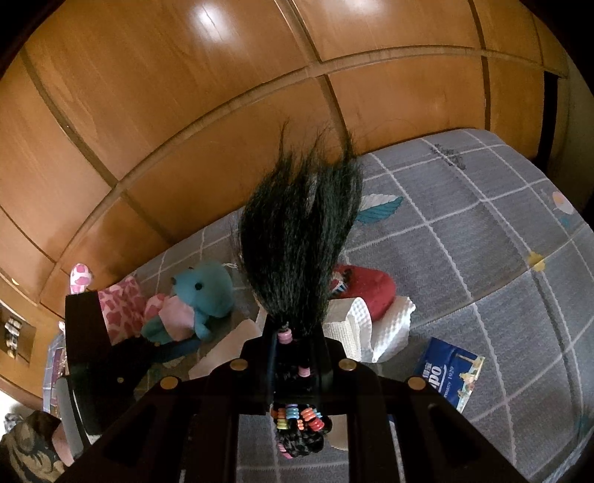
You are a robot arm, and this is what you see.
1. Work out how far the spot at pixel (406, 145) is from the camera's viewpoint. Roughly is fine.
Approximately 314 millimeters.
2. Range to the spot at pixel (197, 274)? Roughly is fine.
It's about 239 millimeters away.
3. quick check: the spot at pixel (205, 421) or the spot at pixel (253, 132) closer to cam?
The spot at pixel (205, 421) is in front.
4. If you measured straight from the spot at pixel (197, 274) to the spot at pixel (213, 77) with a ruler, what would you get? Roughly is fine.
Approximately 270 millimeters.
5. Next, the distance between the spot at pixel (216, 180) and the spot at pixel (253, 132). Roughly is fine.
It comes to 102 millimeters.
